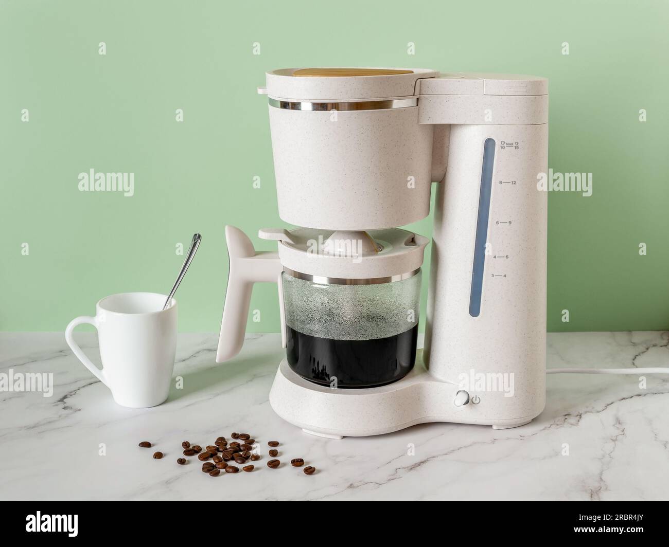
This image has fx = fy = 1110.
The actual distance between the coffee maker lid near (x=343, y=83) and the white mug near (x=133, y=346) is close to 305 mm.
The estimated depth of the coffee maker lid near (x=343, y=83) from the camera is 897 mm.
Seen from the camera, the metal spoon lies at a depth of 1049 mm.
